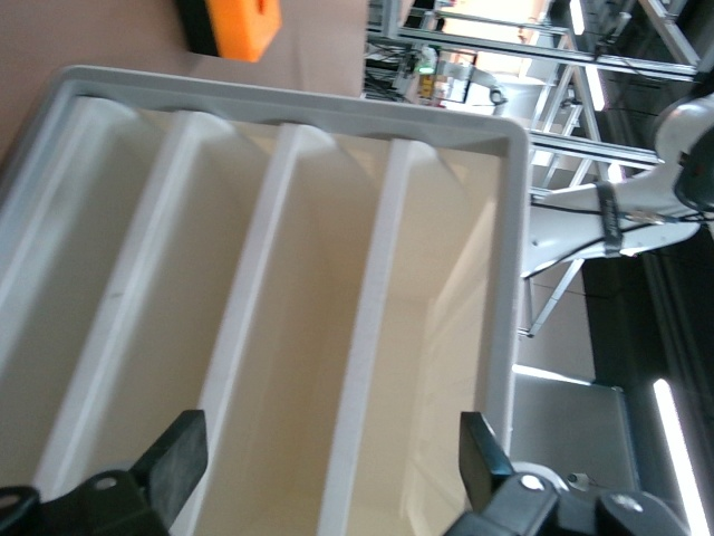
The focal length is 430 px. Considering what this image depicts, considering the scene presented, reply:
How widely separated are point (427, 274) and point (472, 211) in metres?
0.143

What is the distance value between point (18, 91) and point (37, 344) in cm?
14.4

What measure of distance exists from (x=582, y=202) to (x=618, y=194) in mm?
44

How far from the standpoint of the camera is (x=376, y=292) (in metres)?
0.221

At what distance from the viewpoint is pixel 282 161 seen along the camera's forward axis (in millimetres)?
249

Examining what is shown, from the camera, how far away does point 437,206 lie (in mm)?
306

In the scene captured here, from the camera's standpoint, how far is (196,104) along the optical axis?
0.865 ft

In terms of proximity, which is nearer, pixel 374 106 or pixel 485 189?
pixel 374 106

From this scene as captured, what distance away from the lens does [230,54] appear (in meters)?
0.393

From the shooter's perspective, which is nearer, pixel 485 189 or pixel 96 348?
pixel 96 348

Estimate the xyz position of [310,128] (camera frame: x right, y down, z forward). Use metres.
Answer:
(-0.030, -0.086, 0.259)

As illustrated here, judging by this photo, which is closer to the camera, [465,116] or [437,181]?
[465,116]

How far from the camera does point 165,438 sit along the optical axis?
128 millimetres

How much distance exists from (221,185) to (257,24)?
18.8 centimetres

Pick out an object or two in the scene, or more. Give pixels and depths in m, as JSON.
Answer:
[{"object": "drawer fronts", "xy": [329, 462], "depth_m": 0.195}]

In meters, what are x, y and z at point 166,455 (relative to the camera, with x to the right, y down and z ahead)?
(-0.054, 0.051, 0.120)

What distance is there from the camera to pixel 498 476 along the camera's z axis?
115 mm

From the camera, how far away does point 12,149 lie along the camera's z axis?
24.7cm
